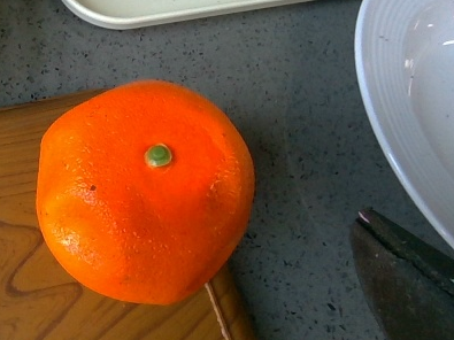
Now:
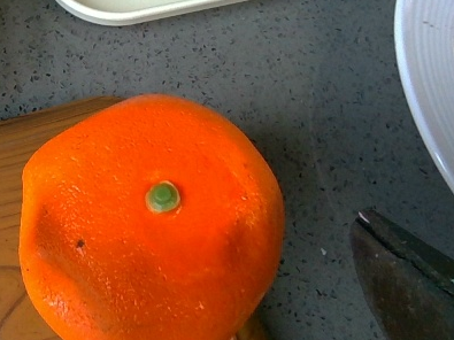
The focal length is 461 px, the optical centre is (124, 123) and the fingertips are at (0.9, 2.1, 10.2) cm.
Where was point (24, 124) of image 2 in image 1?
[36, 108]
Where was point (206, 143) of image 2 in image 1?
[193, 116]
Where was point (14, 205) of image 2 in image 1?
[26, 174]
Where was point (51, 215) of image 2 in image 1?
[69, 167]
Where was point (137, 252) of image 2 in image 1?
[137, 196]
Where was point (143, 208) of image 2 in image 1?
[142, 163]
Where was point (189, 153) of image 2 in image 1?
[179, 123]
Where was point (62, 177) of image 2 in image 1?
[79, 138]
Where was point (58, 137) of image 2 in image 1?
[73, 109]
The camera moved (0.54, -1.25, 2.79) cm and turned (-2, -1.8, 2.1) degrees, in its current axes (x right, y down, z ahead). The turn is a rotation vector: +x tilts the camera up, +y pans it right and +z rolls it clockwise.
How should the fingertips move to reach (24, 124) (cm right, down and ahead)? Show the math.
Same point in image 1: (36, 108)
Lens distortion: small
Without the rotation = (36, 108) rotated by (2, 1.8, -2.1) degrees = (50, 95)
Parallax in y = 95 - 124 = -29 px
Pixels from centre = 95 - 123 = -28 px
Depth = (focal length * move down - pixels from centre * move ahead) / parallax = (461 * (-1.25) - (-28) * 2.79) / (-29) = (-576.25 - (-78.12)) / (-29) = -498.13 / (-29) = 17.2 cm
Right of the camera = (x - centre x) * depth / focal length = (24 - 124) * 17.2 / 461 = -3.7 cm
Down from the camera = (y - centre y) * depth / focal length = (124 - 123) * 17.2 / 461 = 0.0 cm
Offset = (right, down, depth) - fingertips = (-3.7, 0.0, 17.2) - (0.9, 2.1, 10.2) = (-4.6, -2.1, 7.0) cm
Between the fingers? no
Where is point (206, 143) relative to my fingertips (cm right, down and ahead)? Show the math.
Same point in image 1: (193, 116)
Lens distortion: small
Without the rotation = (193, 116) rotated by (2, 1.8, -2.1) degrees = (207, 97)
Parallax in y = 97 - 143 = -46 px
Pixels from centre = 97 - 123 = -26 px
Depth = (focal length * move down - pixels from centre * move ahead) / parallax = (461 * (-1.25) - (-26) * 2.79) / (-46) = (-576.25 - (-72.54)) / (-46) = -503.71 / (-46) = 11.0 cm
Right of the camera = (x - centre x) * depth / focal length = (206 - 124) * 11.0 / 461 = 2.0 cm
Down from the camera = (y - centre y) * depth / focal length = (143 - 123) * 11.0 / 461 = 0.5 cm
Offset = (right, down, depth) - fingertips = (2.0, 0.5, 11.0) - (0.9, 2.1, 10.2) = (1.1, -1.6, 0.8) cm
Between the fingers? no
